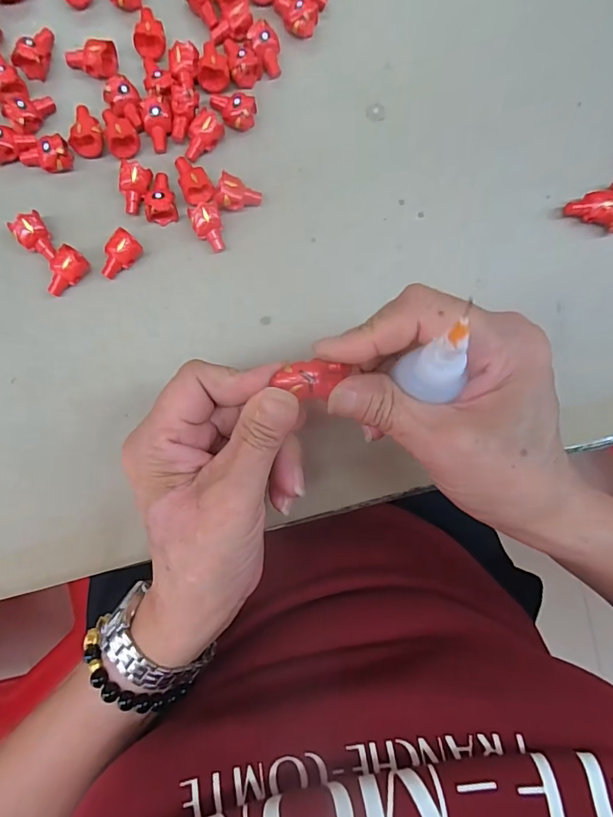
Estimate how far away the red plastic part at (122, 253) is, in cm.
24.9
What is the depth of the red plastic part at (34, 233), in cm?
24.3
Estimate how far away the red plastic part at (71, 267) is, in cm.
24.5
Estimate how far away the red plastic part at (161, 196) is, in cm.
24.9
